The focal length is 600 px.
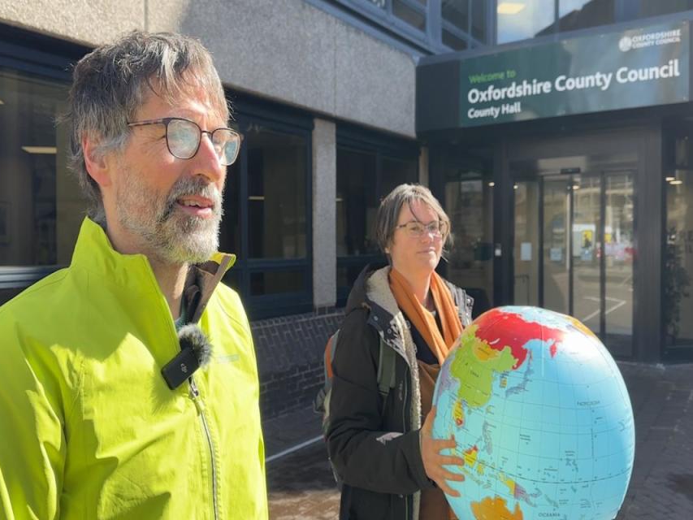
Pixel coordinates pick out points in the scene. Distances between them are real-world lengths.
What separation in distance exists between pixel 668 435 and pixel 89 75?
20.7 ft

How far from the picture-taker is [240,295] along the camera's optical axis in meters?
6.38

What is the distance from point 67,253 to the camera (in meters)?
5.02

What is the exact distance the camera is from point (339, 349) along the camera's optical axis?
215cm

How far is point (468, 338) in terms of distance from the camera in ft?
5.58

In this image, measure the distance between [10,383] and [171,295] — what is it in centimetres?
52

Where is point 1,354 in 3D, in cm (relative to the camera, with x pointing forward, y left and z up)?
(110, 64, -17)

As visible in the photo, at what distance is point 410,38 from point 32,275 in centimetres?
654

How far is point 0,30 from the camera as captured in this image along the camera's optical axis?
14.2ft

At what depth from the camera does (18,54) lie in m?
4.52

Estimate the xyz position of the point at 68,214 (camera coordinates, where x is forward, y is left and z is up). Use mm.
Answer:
(4948, 2300, 373)

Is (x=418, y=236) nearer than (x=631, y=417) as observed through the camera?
No

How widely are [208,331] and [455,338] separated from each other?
1.11 metres

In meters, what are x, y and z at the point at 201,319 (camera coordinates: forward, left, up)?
(1.65, 0.40, -0.16)

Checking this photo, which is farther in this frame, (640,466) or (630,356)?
(630,356)

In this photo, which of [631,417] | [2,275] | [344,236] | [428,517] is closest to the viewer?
[631,417]

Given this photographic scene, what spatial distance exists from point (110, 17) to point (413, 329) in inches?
162

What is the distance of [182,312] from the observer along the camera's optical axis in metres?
1.62

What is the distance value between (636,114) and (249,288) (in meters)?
5.85

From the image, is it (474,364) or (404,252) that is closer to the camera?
(474,364)

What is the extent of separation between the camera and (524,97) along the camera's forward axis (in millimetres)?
8584

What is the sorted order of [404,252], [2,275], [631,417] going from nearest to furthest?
1. [631,417]
2. [404,252]
3. [2,275]

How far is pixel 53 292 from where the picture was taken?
126 cm
